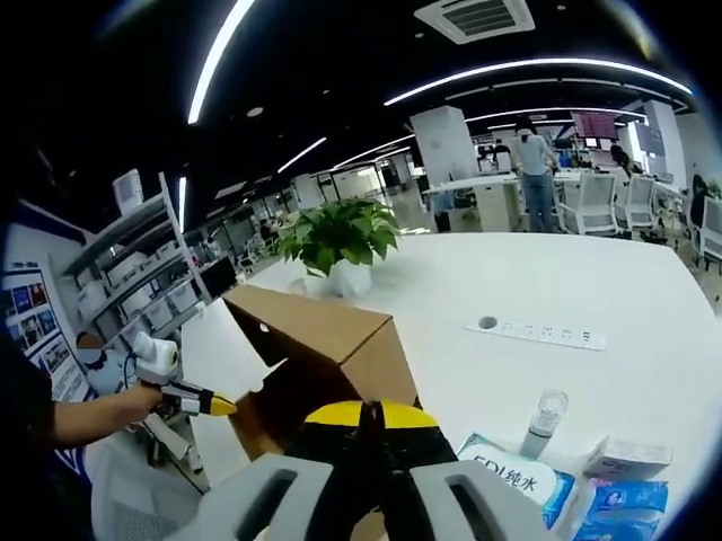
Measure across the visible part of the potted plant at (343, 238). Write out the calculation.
Real size ≈ 24.2 cm
Edges: (303, 211), (372, 258)
Size in the image = √((372 - 303)² + (258 - 211)²) = 83 px
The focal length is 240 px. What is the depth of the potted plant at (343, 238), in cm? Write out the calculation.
Distance from the camera = focal length · real size / size in the image = 240 · 24.2 / 83 = 70.0 cm
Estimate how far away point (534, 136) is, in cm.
164.6
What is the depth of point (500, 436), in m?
0.23
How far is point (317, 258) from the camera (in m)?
0.64
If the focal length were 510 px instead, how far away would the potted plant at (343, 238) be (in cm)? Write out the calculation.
Distance from the camera = focal length · real size / size in the image = 510 · 24.2 / 83 = 148.7 cm
